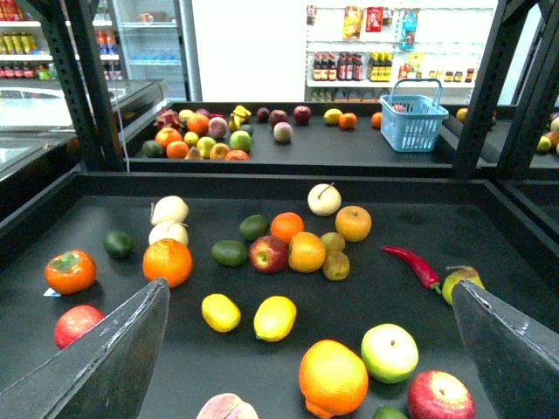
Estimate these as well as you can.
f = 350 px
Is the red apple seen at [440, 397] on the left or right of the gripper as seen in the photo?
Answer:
Right.
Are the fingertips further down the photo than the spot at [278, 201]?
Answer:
Yes.
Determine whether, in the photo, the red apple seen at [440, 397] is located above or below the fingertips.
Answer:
Below.
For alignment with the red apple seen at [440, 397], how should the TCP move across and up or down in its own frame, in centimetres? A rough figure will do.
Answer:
20 cm to the right, then 36 cm down.
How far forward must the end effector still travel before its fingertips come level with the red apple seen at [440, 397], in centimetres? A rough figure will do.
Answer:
Around 19 cm.
